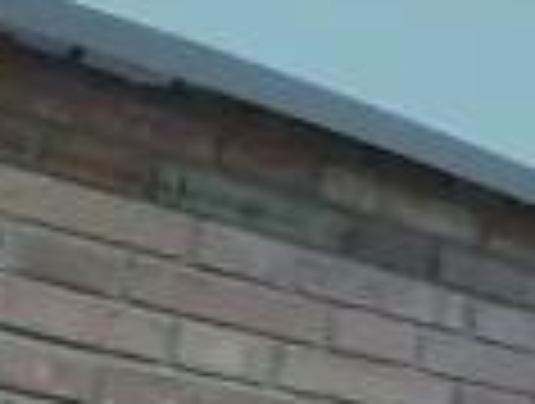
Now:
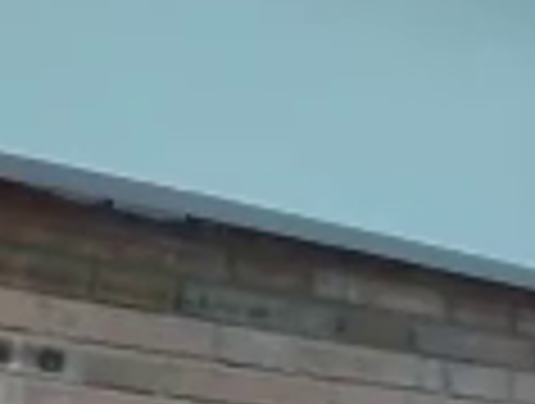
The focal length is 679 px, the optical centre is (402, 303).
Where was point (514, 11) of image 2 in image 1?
out of view
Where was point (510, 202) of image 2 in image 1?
out of view
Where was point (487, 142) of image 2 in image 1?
out of view
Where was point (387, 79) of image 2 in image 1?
out of view
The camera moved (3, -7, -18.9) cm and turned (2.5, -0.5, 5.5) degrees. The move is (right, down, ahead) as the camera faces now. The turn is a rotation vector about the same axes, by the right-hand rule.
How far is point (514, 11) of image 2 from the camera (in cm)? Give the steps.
Match in image 1: out of view, so can't triangulate
Estimated depth ≈ 109.4 cm
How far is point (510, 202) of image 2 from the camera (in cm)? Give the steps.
Match in image 1: out of view, so can't triangulate
Estimated depth ≈ 100.5 cm
